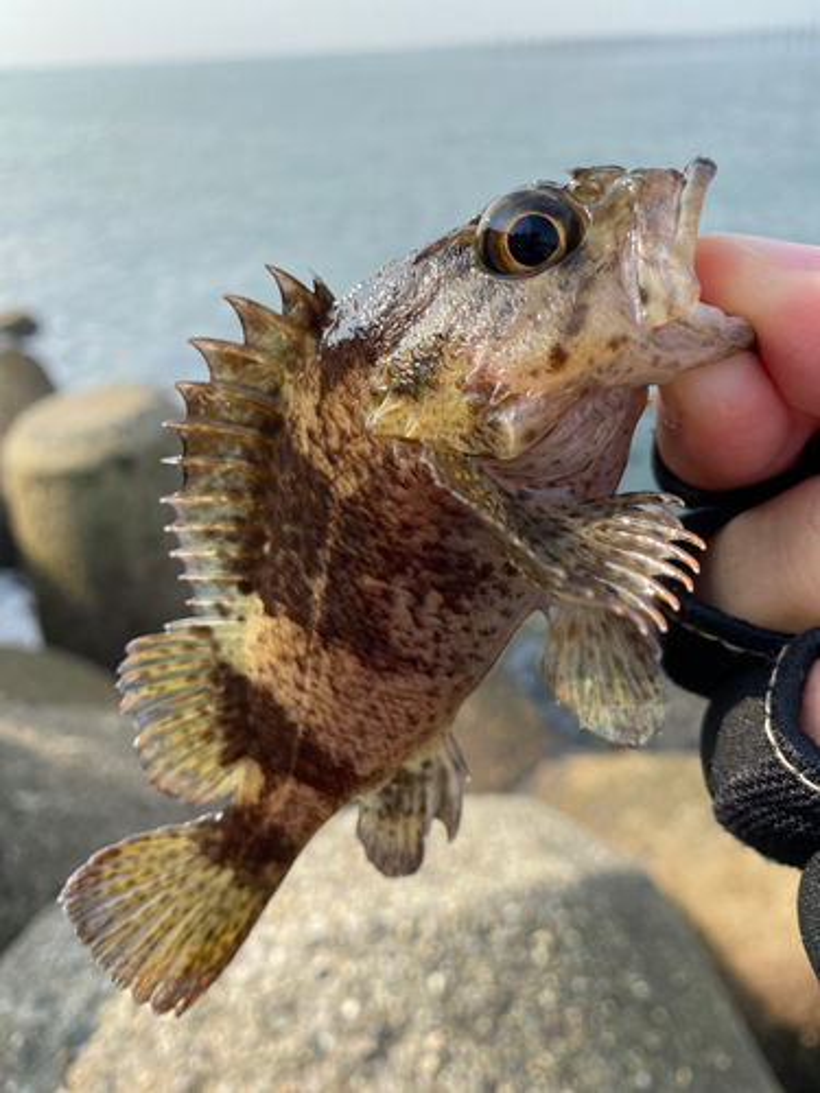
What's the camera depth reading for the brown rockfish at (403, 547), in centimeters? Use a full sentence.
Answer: The brown rockfish at (403, 547) has a depth from the camera of 12.6 centimeters.
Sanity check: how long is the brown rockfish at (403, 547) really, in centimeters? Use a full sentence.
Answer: The estimate for the length of the brown rockfish at (403, 547) is 13.0 centimeters.
